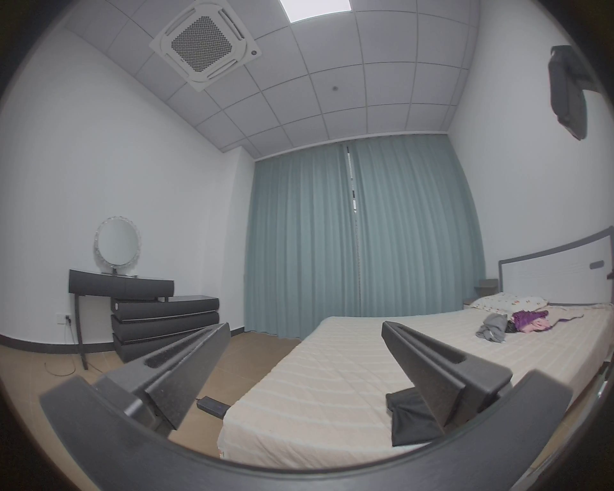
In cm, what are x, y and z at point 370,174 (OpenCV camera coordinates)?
(89.5, -99.2, 210.8)

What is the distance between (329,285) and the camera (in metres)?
2.004

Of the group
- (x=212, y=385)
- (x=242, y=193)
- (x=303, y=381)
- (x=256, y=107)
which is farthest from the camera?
(x=242, y=193)

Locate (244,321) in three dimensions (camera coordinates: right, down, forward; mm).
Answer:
(-918, 1128, 2246)

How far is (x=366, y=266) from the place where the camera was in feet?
6.265

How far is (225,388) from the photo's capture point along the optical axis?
0.876 metres

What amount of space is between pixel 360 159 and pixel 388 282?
175.5cm

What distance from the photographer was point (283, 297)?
7.055ft

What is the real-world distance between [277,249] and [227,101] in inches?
82.62

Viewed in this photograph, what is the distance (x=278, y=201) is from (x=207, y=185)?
1.134 metres

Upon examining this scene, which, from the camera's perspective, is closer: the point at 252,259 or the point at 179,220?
the point at 179,220

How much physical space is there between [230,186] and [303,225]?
1235mm

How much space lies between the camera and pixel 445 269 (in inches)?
63.14

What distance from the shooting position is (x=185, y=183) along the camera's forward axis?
6.087ft

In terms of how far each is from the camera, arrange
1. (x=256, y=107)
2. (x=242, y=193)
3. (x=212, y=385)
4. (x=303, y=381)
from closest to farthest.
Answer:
(x=303, y=381), (x=212, y=385), (x=256, y=107), (x=242, y=193)

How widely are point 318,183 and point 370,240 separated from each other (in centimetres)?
109.2

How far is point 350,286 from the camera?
1919mm

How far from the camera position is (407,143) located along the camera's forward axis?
201.9cm

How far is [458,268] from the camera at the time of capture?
1.555 m

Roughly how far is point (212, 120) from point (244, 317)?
9.495 feet

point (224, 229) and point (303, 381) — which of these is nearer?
point (303, 381)

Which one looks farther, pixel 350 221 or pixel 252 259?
pixel 252 259

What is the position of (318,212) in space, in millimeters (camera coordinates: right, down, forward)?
(161, -456, 2235)
